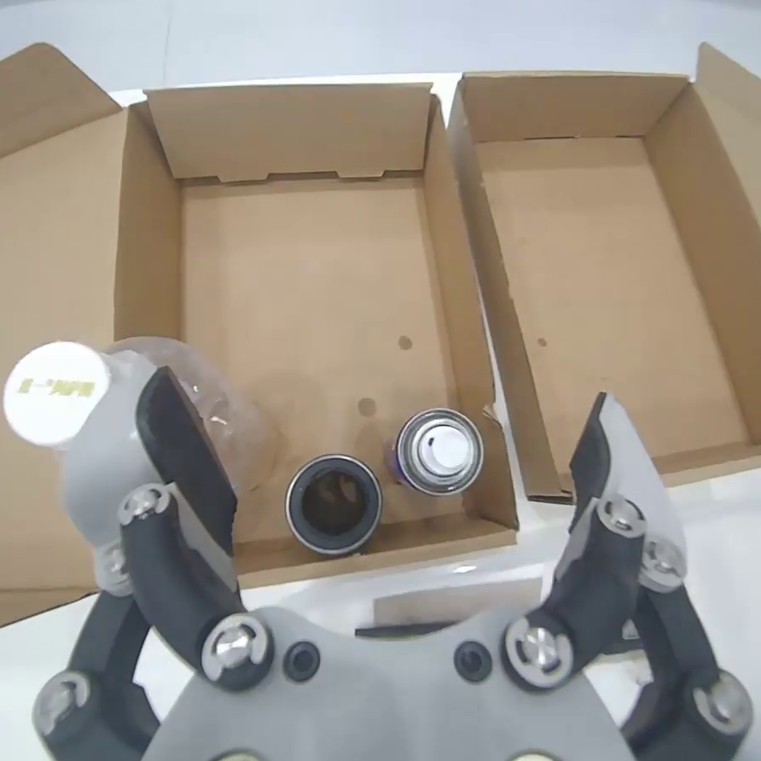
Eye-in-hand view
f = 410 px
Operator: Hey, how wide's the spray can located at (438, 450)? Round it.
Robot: about 4 centimetres
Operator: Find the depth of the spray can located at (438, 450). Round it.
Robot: about 18 centimetres
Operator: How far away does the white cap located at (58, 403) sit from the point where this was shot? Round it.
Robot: about 11 centimetres
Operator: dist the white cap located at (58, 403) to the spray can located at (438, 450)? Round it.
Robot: about 14 centimetres
